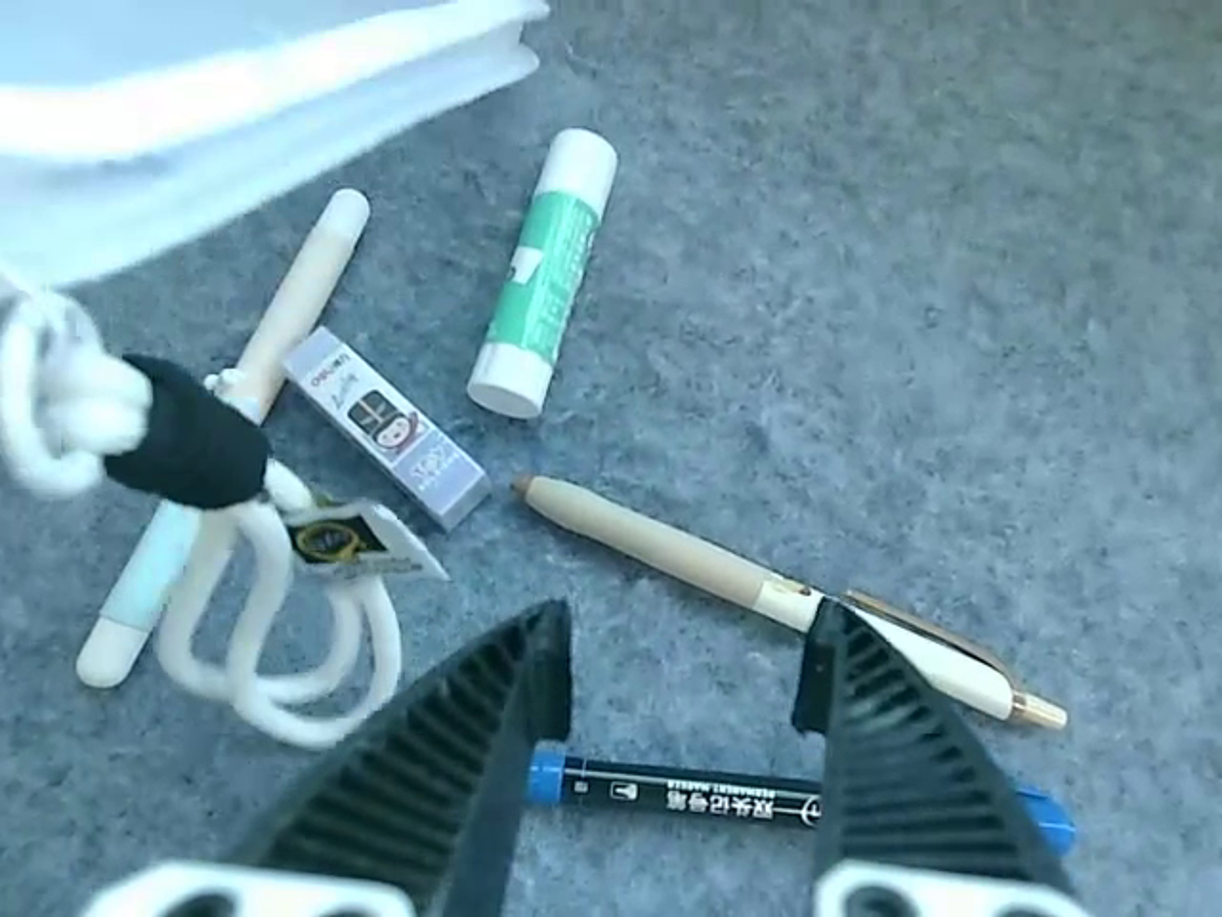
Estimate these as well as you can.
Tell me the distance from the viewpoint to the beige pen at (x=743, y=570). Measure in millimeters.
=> 211
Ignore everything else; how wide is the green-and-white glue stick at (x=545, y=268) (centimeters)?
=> 2.0
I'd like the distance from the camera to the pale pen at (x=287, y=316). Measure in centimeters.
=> 22.9
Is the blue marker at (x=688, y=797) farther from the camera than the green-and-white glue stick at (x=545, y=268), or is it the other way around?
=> green-and-white glue stick
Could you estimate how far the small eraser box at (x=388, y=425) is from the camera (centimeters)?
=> 21.5
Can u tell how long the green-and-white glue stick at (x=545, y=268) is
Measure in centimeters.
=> 8.5
